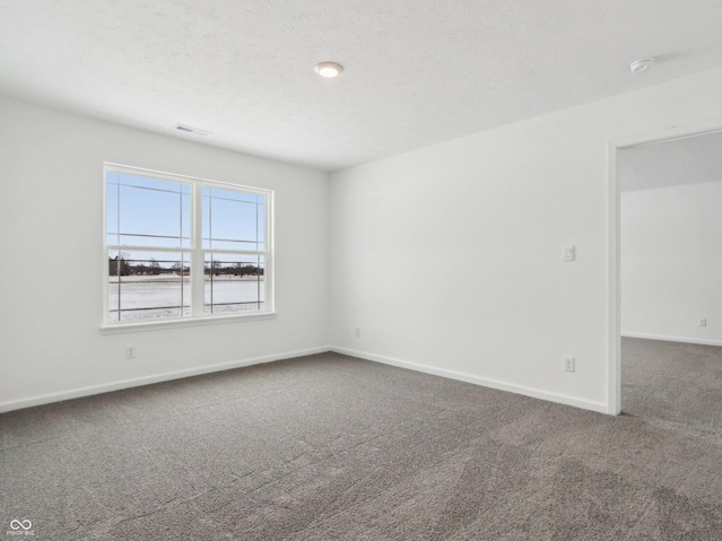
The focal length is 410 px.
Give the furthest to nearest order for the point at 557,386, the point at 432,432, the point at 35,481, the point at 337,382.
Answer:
the point at 337,382, the point at 557,386, the point at 432,432, the point at 35,481

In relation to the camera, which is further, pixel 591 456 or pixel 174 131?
pixel 174 131

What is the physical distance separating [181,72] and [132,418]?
8.44 feet

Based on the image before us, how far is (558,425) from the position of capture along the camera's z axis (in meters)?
3.01

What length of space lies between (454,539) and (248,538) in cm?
88

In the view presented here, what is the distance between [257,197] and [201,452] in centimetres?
326

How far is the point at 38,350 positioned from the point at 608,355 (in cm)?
466

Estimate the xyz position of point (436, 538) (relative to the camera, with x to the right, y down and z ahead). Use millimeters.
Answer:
(322, 1137, 1754)

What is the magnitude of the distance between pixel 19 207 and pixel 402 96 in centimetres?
323

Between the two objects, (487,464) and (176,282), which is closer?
(487,464)

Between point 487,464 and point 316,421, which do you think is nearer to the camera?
point 487,464

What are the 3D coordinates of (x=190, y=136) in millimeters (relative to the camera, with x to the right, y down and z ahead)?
(-1743, -1374, 4229)

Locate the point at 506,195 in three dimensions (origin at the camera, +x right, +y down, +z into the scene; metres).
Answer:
(1.38, -0.71, 3.92)

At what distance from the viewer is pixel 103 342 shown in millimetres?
3832

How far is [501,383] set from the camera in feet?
12.9

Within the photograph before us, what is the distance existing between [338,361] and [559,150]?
3.31m

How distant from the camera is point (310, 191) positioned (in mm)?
5528

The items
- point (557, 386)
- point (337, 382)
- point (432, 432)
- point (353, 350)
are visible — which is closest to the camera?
point (432, 432)

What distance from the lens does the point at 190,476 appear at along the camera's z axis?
230 cm

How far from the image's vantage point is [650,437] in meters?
2.77

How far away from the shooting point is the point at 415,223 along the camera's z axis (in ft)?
15.5

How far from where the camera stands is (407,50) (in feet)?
8.46

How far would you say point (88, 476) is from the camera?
229cm
